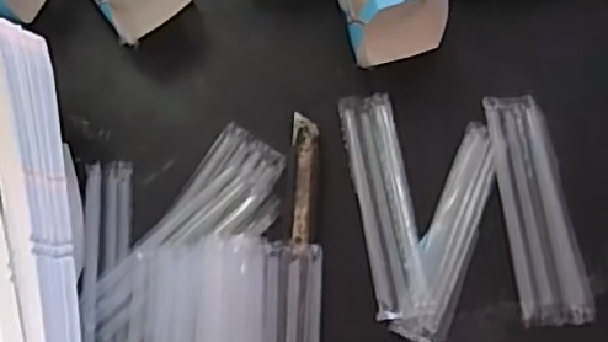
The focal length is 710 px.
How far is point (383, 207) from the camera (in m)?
0.495
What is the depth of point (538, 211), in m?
0.492
